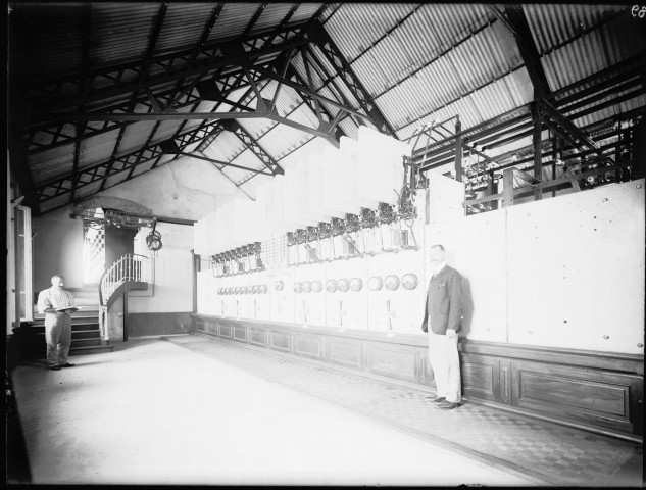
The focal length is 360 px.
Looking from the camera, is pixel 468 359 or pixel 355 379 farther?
pixel 355 379

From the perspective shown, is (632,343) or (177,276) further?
(177,276)

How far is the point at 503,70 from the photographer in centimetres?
838

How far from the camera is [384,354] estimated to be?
5426mm

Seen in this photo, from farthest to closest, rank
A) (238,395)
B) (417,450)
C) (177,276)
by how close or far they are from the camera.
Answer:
(177,276) > (238,395) > (417,450)

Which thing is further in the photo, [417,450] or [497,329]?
[497,329]

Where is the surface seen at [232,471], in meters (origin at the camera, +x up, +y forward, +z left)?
(-1.84, 2.94, 0.74)

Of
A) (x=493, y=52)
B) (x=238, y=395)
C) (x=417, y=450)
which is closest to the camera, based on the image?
(x=417, y=450)

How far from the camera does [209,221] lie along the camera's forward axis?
10414 millimetres

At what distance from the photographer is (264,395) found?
5.02 m

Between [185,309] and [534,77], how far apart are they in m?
13.6

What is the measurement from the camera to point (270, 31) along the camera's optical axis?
958cm

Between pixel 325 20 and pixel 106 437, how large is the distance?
10.7 meters

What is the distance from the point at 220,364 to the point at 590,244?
6.42 meters

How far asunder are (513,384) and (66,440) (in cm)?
471

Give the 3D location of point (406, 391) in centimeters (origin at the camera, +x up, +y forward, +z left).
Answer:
(-200, 491, -114)

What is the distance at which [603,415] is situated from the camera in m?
3.36

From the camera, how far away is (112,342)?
1174 centimetres

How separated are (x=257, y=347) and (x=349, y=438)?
18.0 feet

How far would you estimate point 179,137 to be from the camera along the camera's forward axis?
14234 millimetres

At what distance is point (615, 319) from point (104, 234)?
56.3 feet

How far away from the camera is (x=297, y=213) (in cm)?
640

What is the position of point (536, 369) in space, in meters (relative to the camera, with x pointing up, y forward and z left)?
(-1.31, 3.81, -2.26)
